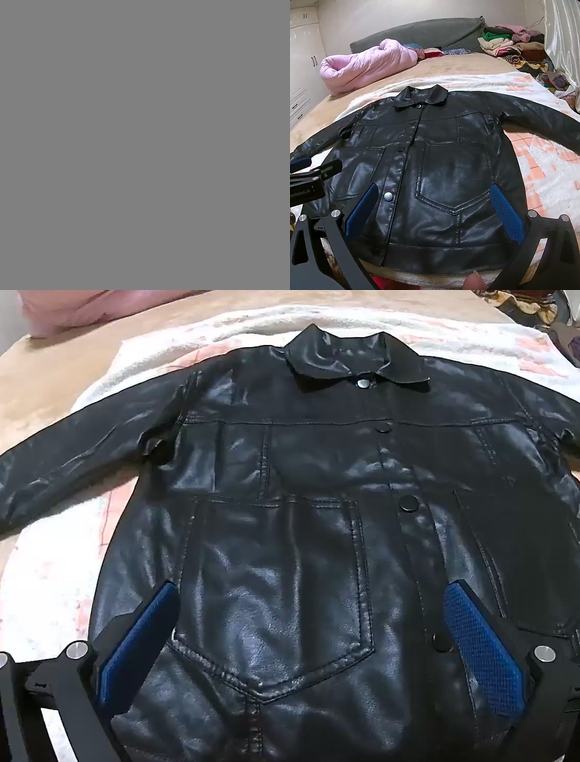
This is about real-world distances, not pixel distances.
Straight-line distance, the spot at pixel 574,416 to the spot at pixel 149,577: 0.530 m.
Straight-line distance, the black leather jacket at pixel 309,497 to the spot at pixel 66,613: 0.224 m.
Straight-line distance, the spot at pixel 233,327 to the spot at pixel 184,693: 0.553 m.
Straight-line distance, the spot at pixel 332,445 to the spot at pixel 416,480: 0.082 m.
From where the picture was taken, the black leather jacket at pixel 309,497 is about 0.259 m away.
